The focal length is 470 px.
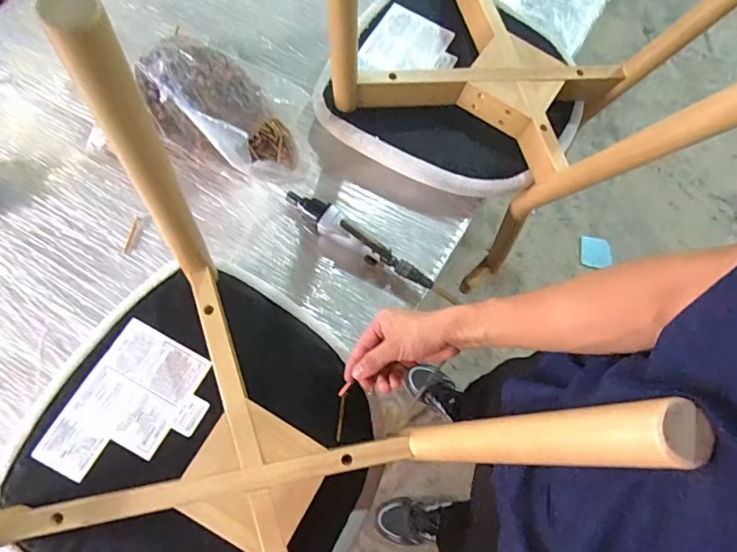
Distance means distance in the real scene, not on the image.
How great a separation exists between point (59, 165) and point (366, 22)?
633mm

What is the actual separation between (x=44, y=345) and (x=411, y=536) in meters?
0.972

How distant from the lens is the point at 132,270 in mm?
743

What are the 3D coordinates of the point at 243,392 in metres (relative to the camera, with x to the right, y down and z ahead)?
(-0.154, 0.145, 0.585)

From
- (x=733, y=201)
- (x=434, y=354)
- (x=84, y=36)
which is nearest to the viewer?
(x=84, y=36)

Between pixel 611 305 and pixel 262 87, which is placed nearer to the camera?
pixel 611 305

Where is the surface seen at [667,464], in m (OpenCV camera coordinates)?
(0.178, 0.113, 0.283)

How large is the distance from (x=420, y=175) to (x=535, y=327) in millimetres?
388

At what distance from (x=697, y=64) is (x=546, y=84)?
1552 millimetres

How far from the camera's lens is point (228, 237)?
77.0 cm

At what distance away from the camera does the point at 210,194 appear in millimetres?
800

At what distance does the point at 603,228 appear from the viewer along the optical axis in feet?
5.292

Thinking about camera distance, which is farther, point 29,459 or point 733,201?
point 733,201

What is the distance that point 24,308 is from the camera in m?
0.715

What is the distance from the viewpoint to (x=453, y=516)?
4.024 feet

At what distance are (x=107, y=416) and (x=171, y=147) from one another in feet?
1.372

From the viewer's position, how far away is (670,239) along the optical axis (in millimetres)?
1731

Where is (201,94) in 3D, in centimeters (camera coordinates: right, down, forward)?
(-26.3, -28.6, 74.5)

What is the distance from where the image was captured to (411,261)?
0.775 metres

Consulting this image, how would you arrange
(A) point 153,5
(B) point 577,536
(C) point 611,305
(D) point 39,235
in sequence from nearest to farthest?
(B) point 577,536
(C) point 611,305
(D) point 39,235
(A) point 153,5

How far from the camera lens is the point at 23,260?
743mm

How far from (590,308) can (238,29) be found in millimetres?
841

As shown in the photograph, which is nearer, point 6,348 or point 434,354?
point 434,354
